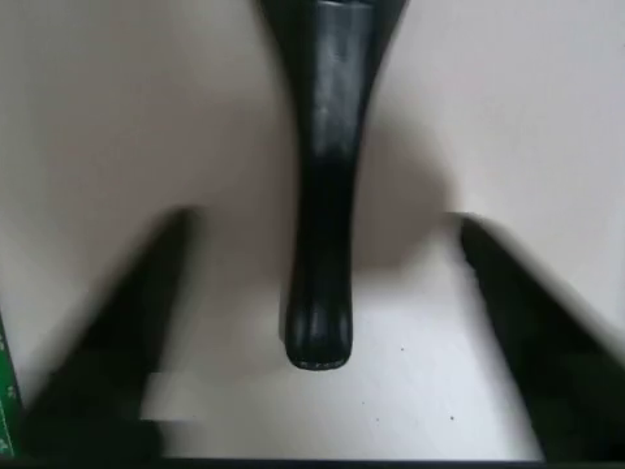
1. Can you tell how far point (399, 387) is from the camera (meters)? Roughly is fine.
0.16 meters, roughly.
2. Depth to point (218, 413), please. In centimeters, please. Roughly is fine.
Its depth is about 15 centimeters.
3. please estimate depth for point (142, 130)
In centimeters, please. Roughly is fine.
Roughly 12 centimeters.
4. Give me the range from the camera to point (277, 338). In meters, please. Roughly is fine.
Its depth is about 0.14 meters.
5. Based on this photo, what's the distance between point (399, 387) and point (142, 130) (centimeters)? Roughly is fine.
Roughly 12 centimeters in a straight line.
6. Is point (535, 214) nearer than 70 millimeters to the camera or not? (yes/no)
No
